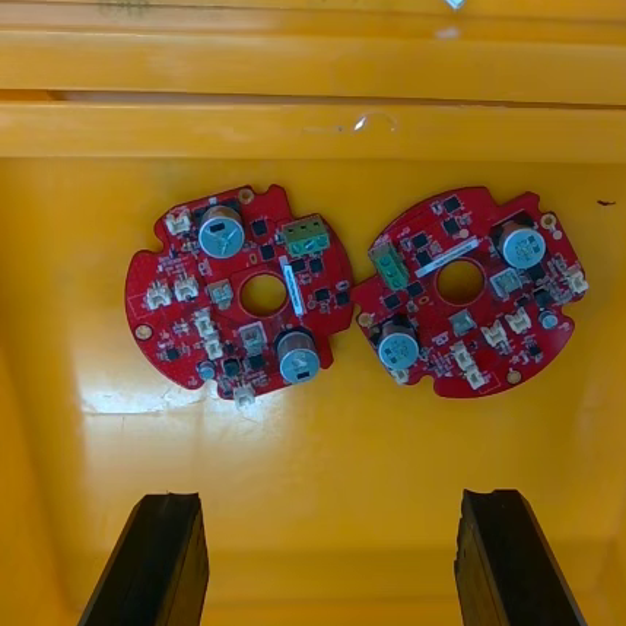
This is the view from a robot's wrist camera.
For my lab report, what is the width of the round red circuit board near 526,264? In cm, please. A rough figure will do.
9
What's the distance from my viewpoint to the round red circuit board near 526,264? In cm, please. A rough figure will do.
22
